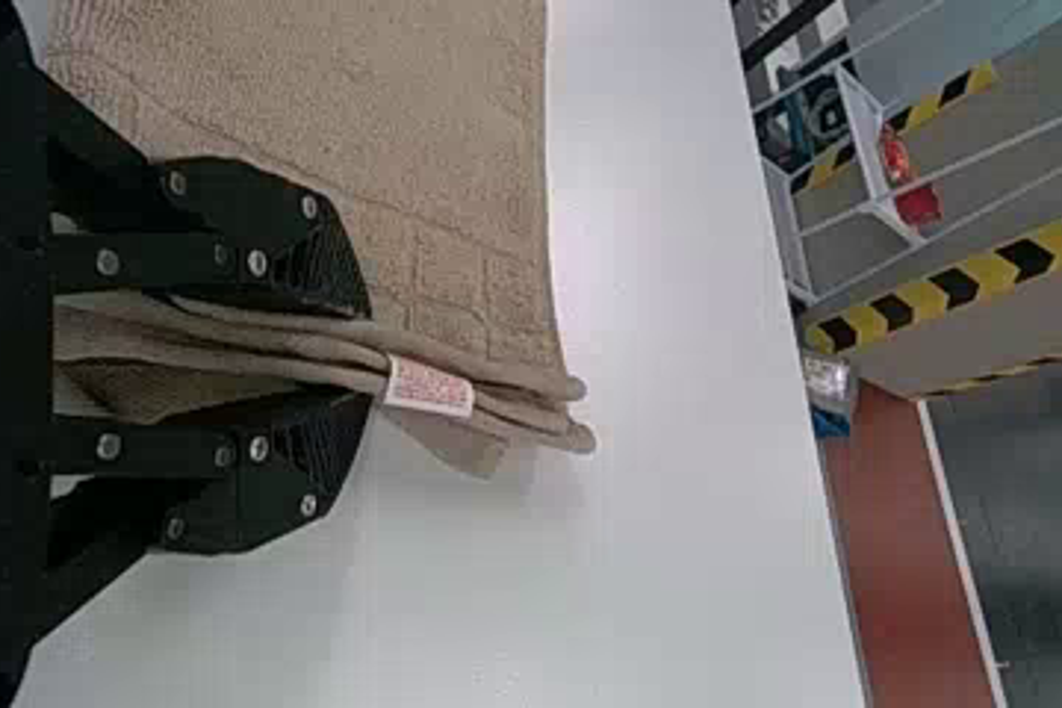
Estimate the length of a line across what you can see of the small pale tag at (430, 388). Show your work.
Physical size ≈ 3.1 cm
Edges: (389, 381), (473, 396)
Size in pixels = √((473 − 389)² + (396 − 381)²) = 85 px
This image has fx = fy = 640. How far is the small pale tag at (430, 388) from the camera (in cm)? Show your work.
Depth = focal length × physical size ÷ size in pixels = 640 × 3.1 ÷ 85 = 23.3 cm
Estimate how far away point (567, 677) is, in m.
0.232
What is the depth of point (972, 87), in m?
1.977
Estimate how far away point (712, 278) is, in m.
0.390
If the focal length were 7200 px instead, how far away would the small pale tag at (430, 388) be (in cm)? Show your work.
Depth = focal length × physical size ÷ size in pixels = 7200 × 3.1 ÷ 85 = 262.6 cm
